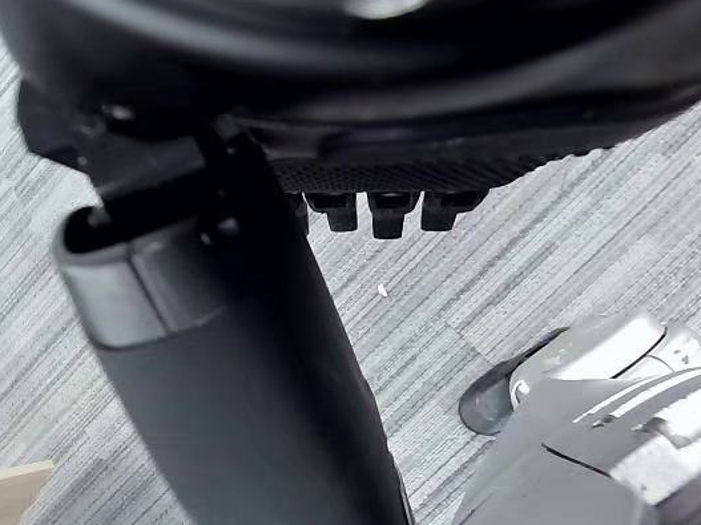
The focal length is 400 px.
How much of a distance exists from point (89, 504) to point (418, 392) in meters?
0.582

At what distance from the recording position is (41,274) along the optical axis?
0.741m

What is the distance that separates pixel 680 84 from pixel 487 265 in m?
0.547

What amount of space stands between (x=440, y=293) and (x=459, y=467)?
22.7 cm

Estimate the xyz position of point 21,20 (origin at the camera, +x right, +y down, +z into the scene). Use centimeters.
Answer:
(-3.4, -2.5, 4.0)

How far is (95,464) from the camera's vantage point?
656mm

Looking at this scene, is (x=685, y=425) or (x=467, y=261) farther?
(x=467, y=261)

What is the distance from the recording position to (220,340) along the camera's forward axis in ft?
0.162

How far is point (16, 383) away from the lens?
2.363 feet

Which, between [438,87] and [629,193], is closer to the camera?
[438,87]

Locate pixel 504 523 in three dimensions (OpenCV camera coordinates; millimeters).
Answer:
(39, 66, 102)

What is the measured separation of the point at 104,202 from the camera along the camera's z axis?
49 mm

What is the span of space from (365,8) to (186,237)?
31 mm

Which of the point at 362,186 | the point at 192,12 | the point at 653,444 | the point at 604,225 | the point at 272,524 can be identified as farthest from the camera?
the point at 604,225

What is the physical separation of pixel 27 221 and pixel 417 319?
0.773 metres

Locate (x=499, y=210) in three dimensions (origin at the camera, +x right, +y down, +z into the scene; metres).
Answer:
(0.214, -0.074, 0.587)

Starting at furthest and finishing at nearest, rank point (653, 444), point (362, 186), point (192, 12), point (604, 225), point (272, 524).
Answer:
point (604, 225), point (653, 444), point (362, 186), point (272, 524), point (192, 12)

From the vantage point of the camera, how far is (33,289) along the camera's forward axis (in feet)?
2.429

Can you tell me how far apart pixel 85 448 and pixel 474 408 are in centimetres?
64.1

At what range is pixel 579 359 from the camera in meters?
0.389

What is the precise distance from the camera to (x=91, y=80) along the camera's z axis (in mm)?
43

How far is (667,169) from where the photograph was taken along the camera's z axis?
557 millimetres

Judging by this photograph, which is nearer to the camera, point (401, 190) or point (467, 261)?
point (401, 190)
